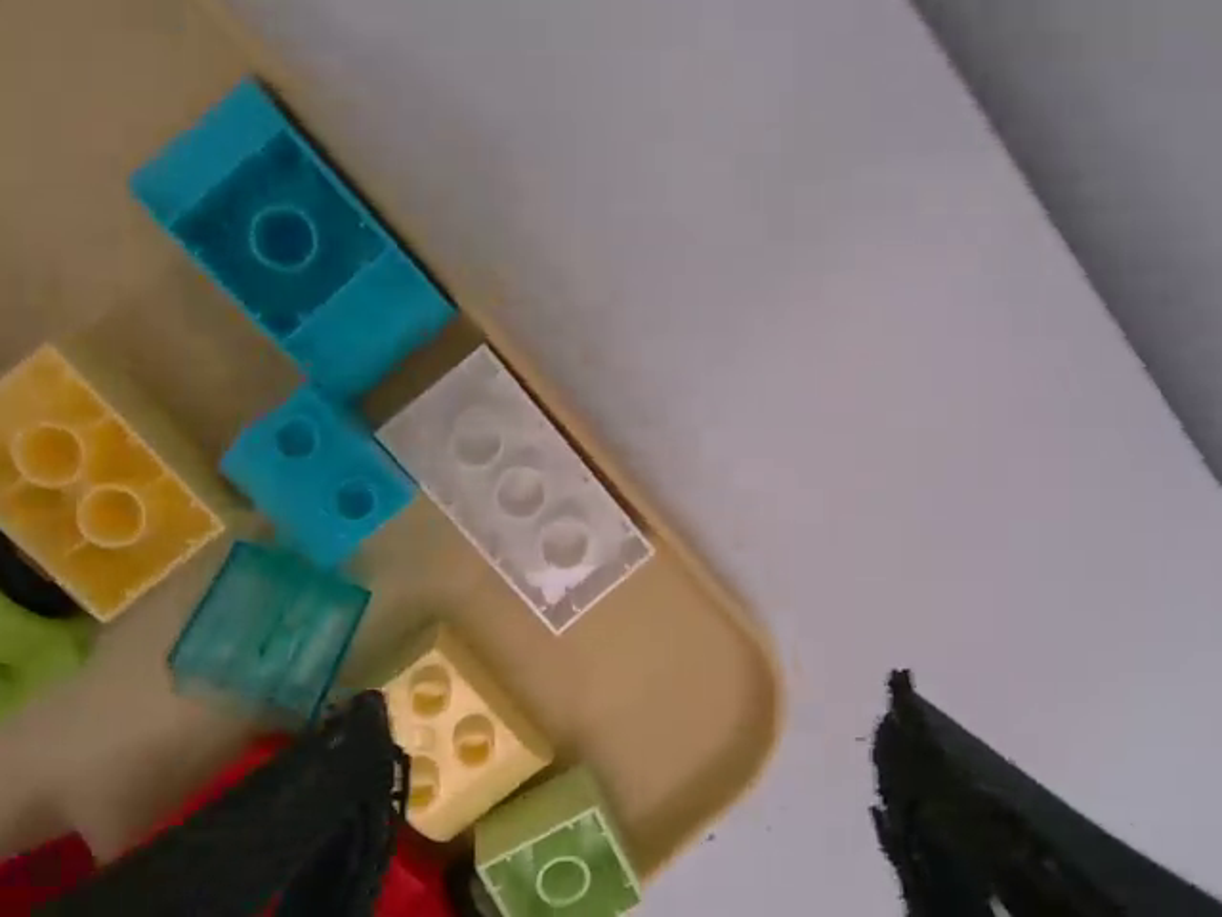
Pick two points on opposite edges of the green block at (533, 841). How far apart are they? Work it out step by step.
Physical size ~ 3.7 cm
Edge pixels: (474, 841), (621, 841)
Apparent size = 621 - 474 = 147 px
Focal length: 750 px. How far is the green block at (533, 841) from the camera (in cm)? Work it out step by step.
Depth = focal length * physical size / apparent size = 750 * 3.7 / 147 = 18.9 cm
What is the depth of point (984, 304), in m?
0.20
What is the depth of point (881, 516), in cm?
20.8
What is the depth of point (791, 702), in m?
0.21
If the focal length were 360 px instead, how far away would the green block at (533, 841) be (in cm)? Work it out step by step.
Depth = focal length * physical size / apparent size = 360 * 3.7 / 147 = 9.1 cm
